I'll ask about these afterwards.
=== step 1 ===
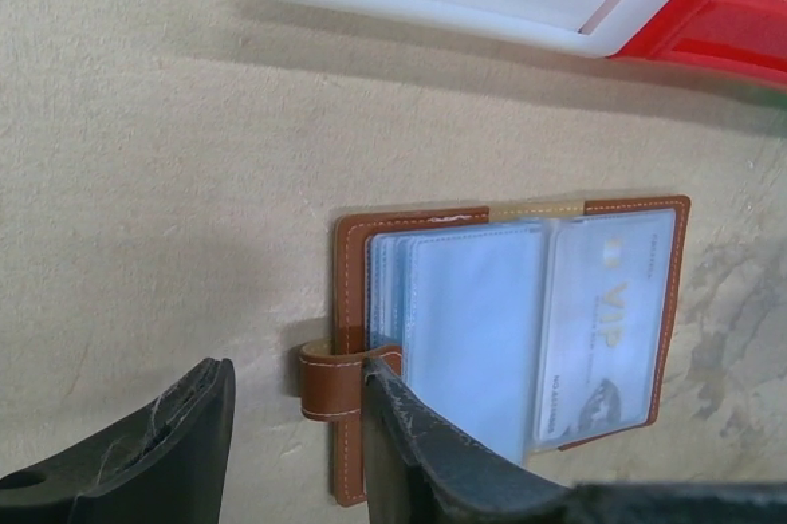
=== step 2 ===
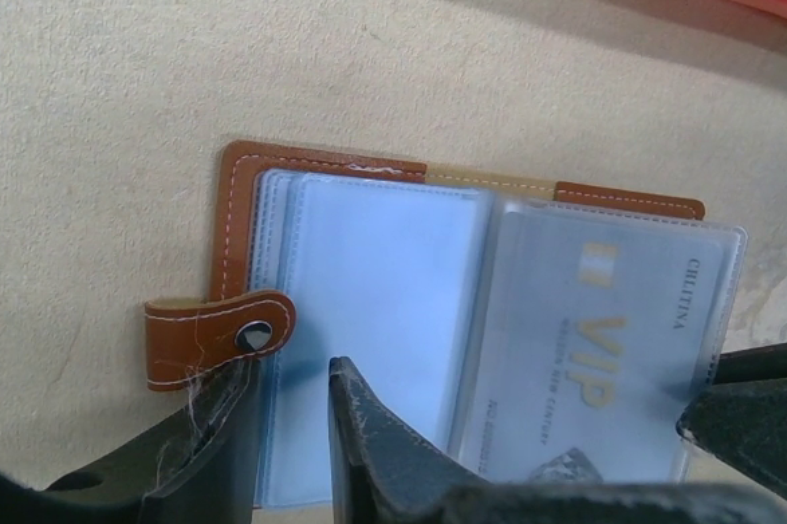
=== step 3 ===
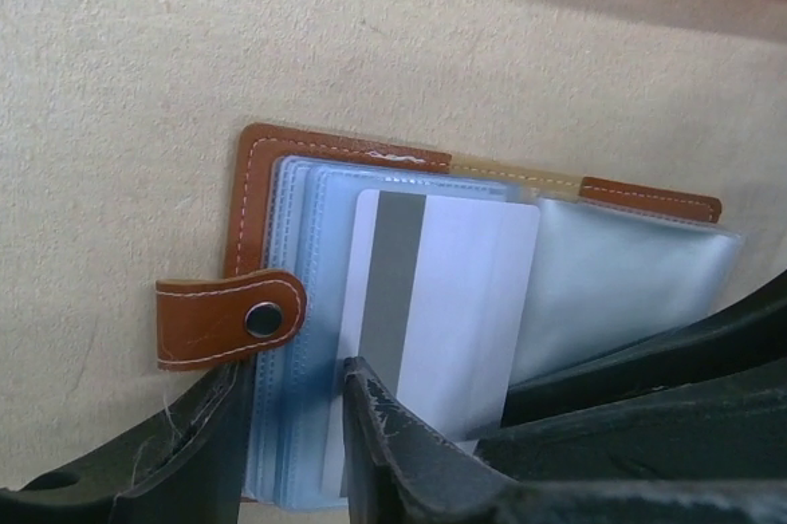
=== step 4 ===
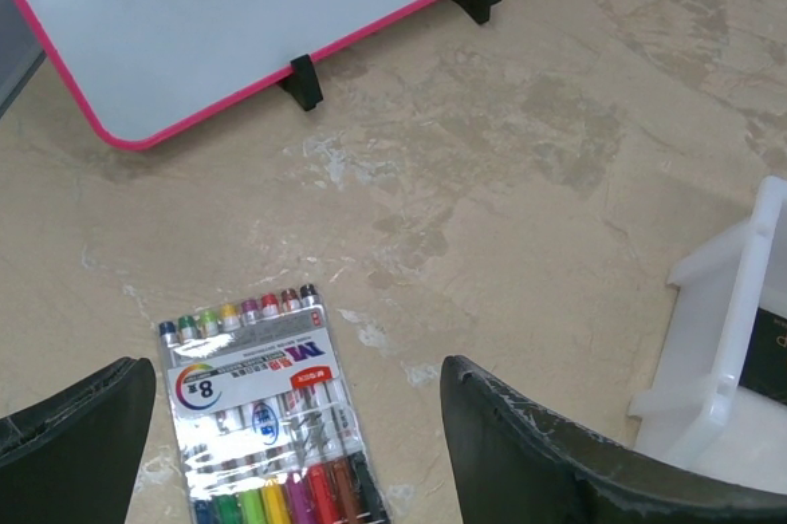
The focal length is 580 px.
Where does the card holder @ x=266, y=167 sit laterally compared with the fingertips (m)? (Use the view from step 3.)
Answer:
0.007m to the left or so.
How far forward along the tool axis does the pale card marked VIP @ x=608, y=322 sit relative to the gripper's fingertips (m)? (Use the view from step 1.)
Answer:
0.057m in the pointing direction.
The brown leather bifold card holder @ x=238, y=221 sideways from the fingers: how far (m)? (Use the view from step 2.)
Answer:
Just about 0.014m to the left.
